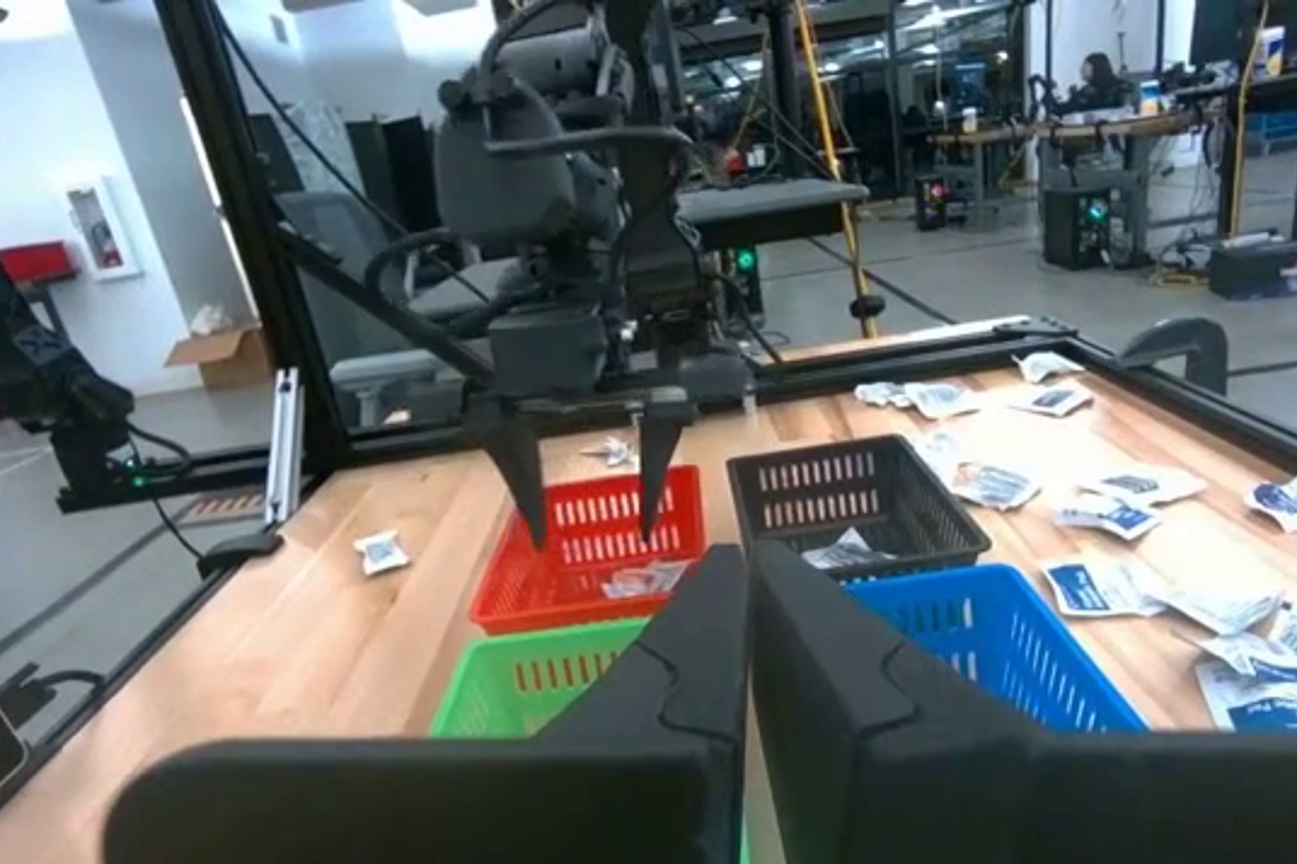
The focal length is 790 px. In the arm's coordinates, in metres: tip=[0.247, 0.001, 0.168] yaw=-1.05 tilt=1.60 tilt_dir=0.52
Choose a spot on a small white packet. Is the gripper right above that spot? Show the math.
Small white packet: at (1254, 705)
Spot straight below the gripper: below the image
Error right in the image ≈ 0.195 m
Error up in the image ≈ 0.164 m
Image right, in the arm's axes = (cos(yaw), sin(yaw)) = (cos(-1.05), sin(-1.05)) = (0.498, -0.867)
Image up, in the arm's axes = (-sin(yaw), cos(yaw)) = (0.867, 0.498)
Move = error right * image right + error up * image up = 0.195 * (0.498, -0.867) + 0.164 * (0.867, 0.498) = (0.239, -0.087) m
Target = tip + move = (0.247, 0.001) + (0.239, -0.087) = (0.486, -0.086) m
Distance to move = sqrt(0.239^2 + (-0.087)^2) = 0.254 m
Lined up (within 0.02 m)? 0.254 >= 0.02, so no
